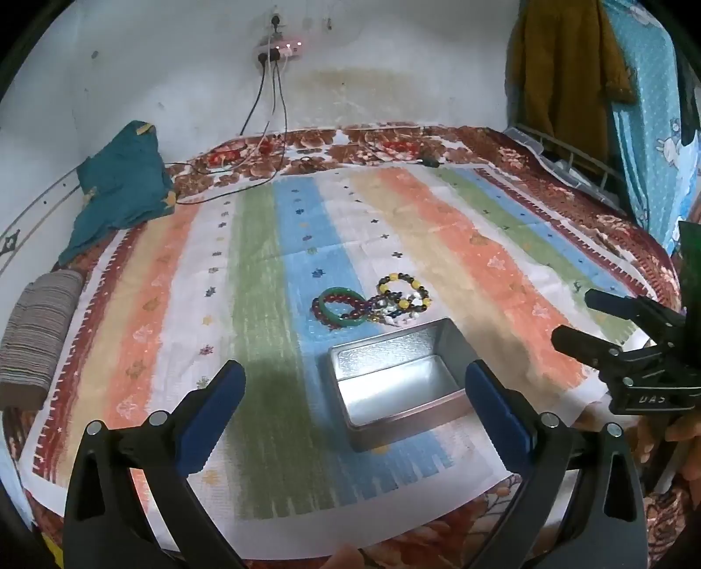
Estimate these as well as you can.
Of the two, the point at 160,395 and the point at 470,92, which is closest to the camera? the point at 160,395
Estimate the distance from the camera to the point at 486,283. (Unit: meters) ~0.428 m
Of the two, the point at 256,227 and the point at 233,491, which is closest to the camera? the point at 233,491
